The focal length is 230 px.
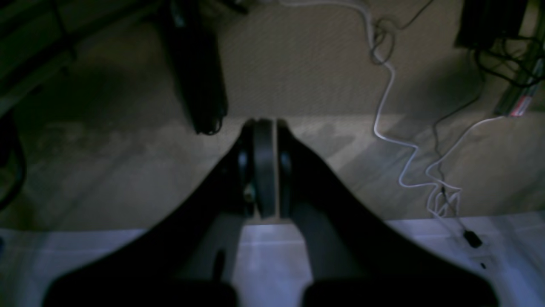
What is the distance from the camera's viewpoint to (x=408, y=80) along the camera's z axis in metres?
0.194

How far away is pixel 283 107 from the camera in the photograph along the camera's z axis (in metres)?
0.200

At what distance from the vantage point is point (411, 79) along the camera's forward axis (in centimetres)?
19.4
